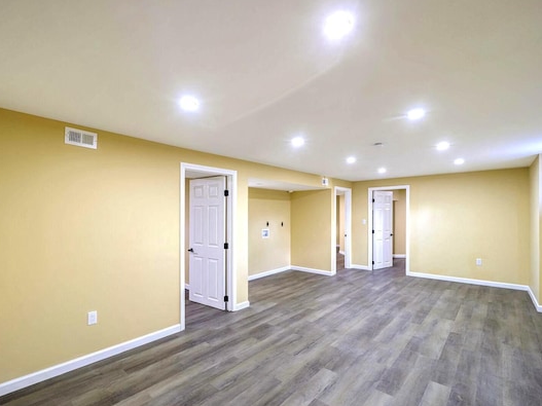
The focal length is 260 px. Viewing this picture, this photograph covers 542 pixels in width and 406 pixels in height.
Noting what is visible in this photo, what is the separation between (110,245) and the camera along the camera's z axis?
288 cm

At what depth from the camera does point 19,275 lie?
2270mm

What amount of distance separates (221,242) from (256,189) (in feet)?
8.21

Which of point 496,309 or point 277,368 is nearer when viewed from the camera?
point 277,368

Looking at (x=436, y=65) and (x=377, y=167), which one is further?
(x=377, y=167)

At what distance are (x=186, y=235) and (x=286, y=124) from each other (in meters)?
3.78

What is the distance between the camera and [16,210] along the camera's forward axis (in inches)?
89.6

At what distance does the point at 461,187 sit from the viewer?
6.17 metres

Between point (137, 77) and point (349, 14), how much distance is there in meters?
1.38

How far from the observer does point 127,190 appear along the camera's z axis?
9.96 feet

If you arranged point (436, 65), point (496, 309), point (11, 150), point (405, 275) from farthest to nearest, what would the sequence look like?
point (405, 275)
point (496, 309)
point (11, 150)
point (436, 65)

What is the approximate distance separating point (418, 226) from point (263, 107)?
5881 millimetres

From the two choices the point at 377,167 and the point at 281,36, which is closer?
the point at 281,36

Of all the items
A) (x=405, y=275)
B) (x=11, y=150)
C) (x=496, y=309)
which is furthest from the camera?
(x=405, y=275)

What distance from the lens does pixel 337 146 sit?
3.71 metres

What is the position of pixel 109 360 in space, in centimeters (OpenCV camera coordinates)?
(-177, 172, 276)

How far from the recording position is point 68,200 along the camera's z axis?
258cm

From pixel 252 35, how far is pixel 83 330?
3.16 m

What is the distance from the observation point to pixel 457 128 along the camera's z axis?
3003mm

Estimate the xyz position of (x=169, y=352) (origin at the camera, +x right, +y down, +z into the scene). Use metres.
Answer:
(-1.19, 1.73, 2.97)

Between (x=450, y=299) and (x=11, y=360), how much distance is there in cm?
627

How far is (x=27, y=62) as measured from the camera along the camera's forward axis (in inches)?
62.0

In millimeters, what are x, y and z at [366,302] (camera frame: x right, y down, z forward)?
(1694, 1787, 4757)
